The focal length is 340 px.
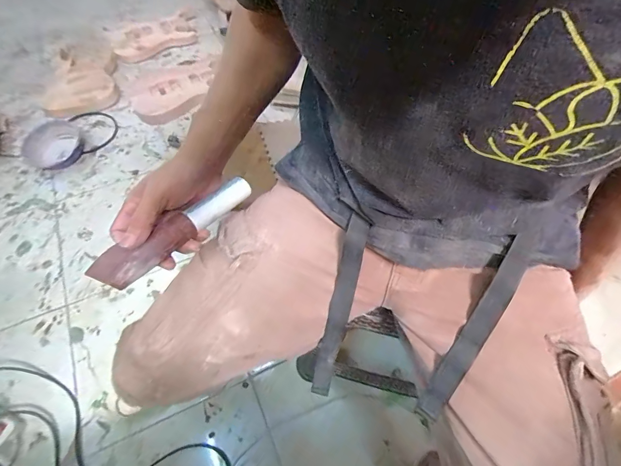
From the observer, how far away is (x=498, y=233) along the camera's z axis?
0.336m

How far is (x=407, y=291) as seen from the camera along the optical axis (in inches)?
15.40

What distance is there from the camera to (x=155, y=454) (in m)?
0.765

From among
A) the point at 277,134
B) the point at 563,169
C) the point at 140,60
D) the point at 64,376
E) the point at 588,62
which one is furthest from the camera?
the point at 140,60

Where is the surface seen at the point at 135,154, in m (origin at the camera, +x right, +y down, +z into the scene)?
(-0.633, -0.284, 1.234)

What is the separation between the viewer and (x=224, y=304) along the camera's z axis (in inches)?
16.12

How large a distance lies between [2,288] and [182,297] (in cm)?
86.2

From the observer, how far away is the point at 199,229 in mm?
405

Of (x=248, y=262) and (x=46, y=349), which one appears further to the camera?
(x=46, y=349)

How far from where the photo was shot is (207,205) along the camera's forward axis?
1.349 feet

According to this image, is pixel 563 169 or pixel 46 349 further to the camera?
pixel 46 349

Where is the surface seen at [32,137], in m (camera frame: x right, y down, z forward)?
(-0.983, -0.339, 1.205)

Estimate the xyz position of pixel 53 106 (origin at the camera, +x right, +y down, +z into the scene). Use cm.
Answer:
(-97.8, -48.2, 130.0)

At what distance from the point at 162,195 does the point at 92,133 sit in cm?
115.5

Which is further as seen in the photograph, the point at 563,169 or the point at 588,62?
the point at 563,169

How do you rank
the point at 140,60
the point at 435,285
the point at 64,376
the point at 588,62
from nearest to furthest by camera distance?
the point at 588,62, the point at 435,285, the point at 64,376, the point at 140,60

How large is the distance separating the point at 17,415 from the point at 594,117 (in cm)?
109.0

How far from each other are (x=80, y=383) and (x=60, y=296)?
0.848ft

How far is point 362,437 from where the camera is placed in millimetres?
802

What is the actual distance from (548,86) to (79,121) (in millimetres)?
1532

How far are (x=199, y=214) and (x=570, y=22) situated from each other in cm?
36.0

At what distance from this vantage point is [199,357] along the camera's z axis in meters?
0.415

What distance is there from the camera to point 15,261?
98.4 cm
